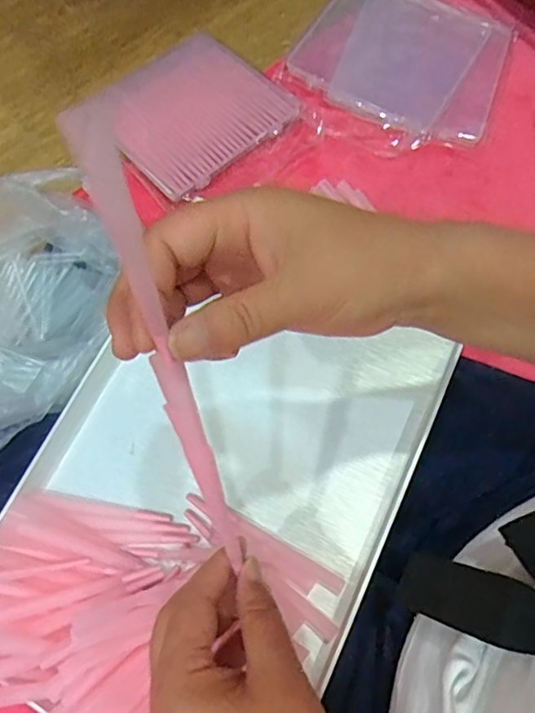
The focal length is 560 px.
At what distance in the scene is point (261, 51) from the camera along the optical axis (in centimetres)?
76.3

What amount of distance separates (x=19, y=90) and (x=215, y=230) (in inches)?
25.84

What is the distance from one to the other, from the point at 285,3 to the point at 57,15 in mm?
317

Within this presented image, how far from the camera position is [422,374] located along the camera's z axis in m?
0.42

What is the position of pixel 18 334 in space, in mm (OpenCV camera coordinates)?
(-222, -20, 500)

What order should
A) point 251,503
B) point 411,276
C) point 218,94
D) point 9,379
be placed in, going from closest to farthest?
point 411,276, point 251,503, point 9,379, point 218,94

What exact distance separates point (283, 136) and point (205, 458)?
528 mm

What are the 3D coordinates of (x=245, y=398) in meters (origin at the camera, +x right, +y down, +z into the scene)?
(-0.017, 0.033, 0.436)

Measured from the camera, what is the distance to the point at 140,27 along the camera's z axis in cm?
76.7

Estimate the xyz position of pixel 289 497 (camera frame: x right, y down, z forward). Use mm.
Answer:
(16, 102, 405)

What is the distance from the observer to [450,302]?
255 mm

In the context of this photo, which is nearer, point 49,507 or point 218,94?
point 49,507

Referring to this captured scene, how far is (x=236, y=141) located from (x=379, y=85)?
0.20 metres

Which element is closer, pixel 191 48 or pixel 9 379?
pixel 9 379

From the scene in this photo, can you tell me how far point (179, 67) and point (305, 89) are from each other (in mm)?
164

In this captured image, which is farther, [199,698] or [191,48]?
[191,48]

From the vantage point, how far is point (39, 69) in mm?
744

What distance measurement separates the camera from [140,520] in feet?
1.34

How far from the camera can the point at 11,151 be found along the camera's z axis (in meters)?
0.70

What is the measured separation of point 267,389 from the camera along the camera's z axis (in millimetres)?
437

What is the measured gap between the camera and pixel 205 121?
0.69 m

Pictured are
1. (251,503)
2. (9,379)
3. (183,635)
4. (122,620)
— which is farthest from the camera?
(9,379)
